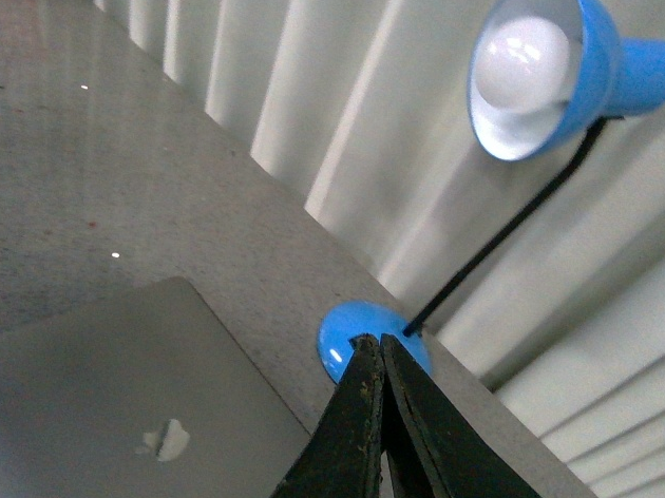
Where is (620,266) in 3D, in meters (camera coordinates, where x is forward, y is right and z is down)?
(0.404, 0.280, 0.017)

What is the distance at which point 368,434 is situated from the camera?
6.7 centimetres

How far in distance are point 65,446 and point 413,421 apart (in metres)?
0.330

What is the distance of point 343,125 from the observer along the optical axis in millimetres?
550

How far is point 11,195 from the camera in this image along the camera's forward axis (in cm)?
46.3

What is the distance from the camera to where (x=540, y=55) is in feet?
0.830

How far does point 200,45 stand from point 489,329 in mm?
672

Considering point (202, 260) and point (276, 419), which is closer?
point (276, 419)

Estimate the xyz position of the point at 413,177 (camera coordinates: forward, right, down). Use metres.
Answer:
(0.578, 0.111, -0.098)

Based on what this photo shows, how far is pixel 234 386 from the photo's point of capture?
390 millimetres

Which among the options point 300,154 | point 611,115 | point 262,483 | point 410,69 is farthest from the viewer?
point 300,154

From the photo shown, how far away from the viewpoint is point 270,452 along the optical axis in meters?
0.357

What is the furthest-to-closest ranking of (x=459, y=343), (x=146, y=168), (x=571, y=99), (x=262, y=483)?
1. (x=146, y=168)
2. (x=459, y=343)
3. (x=262, y=483)
4. (x=571, y=99)

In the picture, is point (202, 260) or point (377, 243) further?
point (377, 243)

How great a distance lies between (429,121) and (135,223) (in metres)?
0.382

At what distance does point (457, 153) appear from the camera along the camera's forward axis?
460 mm

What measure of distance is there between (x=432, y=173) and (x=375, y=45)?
164 mm

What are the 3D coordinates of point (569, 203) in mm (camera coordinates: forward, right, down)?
(400, 227, -44)

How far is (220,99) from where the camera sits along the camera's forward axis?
749 mm

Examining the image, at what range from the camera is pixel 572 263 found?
1.340 feet

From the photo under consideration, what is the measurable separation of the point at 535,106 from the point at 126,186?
0.487 m

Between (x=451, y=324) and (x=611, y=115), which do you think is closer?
(x=611, y=115)

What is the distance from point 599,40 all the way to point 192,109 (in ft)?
2.236
